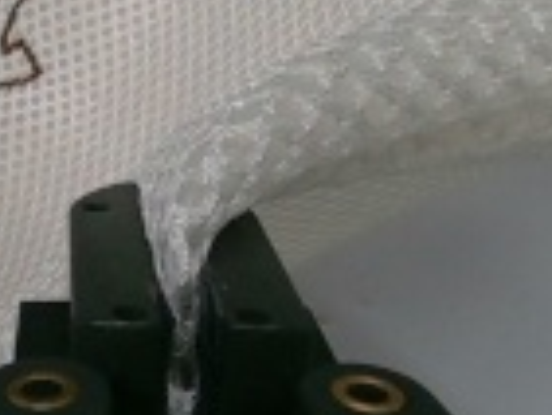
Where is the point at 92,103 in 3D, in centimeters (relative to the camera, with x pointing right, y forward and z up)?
(-4.4, 20.2, 2.5)

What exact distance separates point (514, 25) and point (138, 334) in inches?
2.66

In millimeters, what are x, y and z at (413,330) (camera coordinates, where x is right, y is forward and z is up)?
(28, 195, -27)

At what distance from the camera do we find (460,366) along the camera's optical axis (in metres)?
0.191

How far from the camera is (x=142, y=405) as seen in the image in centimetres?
8.0

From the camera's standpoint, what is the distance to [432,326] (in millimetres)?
196

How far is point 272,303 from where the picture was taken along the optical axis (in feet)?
0.270

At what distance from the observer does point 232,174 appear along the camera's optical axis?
0.341 ft

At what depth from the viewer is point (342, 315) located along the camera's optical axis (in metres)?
0.197

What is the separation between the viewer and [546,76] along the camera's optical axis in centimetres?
11.6

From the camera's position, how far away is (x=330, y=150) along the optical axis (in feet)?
0.363

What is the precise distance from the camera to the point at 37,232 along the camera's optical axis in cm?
19.5

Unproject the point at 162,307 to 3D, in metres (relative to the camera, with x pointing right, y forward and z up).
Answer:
(-0.011, 0.083, -0.010)
